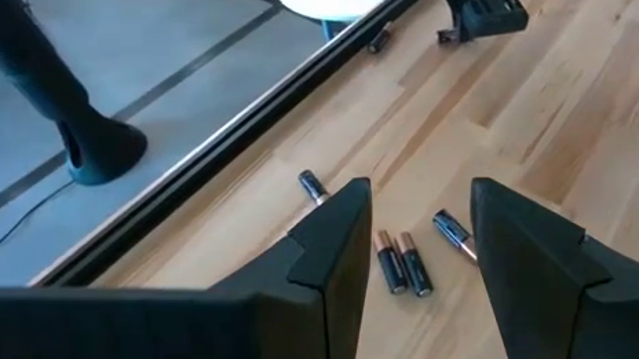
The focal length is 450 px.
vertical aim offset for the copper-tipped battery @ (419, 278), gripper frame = down 16.2 cm
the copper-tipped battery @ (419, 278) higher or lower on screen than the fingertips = lower
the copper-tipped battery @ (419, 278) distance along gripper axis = 16.9 cm
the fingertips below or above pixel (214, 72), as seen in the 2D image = below
